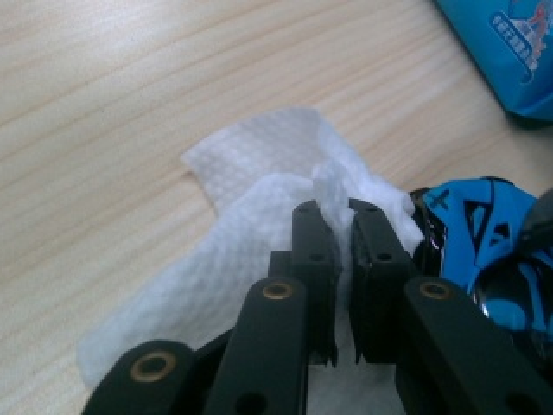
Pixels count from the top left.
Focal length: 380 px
Camera-to-white wipe at (253, 215) range, in cm?
10.0
camera distance: the car at (529, 277) less than pixel (398, 30)? Yes or no?
yes
How much more distant from the viewpoint is pixel (239, 135) than pixel (189, 329), in cm?
2.6
Depth reading at pixel (71, 260), in cm?
10.8
